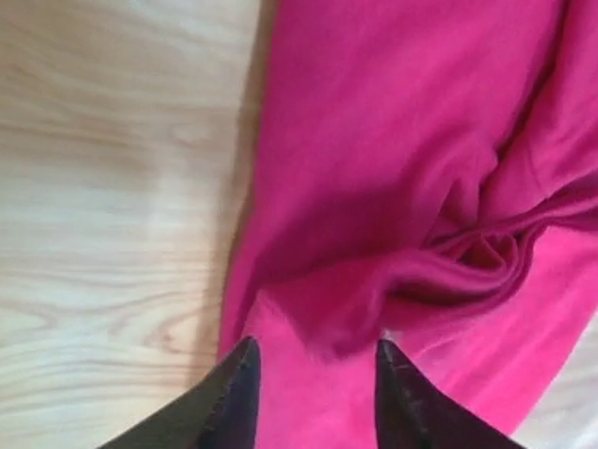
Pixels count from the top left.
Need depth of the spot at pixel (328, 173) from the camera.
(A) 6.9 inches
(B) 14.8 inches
A
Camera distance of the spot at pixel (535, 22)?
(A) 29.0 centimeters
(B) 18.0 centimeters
B
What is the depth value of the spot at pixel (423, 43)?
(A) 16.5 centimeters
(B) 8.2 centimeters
A
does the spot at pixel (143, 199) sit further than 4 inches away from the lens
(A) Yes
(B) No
A
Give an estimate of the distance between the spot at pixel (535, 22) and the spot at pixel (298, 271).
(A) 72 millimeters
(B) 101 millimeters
B
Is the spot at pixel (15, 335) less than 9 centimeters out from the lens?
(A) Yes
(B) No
B
